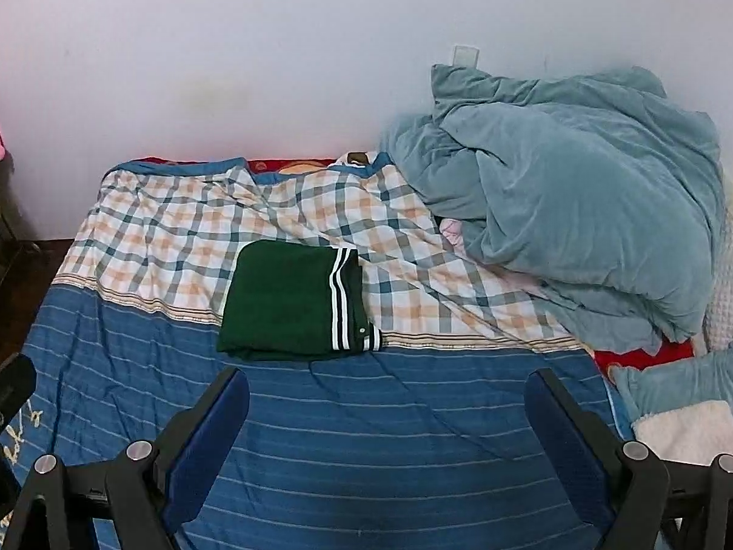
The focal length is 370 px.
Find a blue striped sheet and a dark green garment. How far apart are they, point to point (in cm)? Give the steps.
Blue striped sheet: at (387, 496), depth ≈ 73.1 cm
Dark green garment: at (292, 305), depth ≈ 97.7 cm
Difference in the image plane ≈ 48.6 cm
Depth difference = 97.7 − 73.1 = 24.6 cm
Straight-line distance = √(difference in the image plane² + depth difference²) = √(48.6² + 24.6²) = 54.5 cm
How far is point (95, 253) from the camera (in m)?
1.062
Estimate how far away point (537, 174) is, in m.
0.865
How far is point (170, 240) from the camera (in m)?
1.160
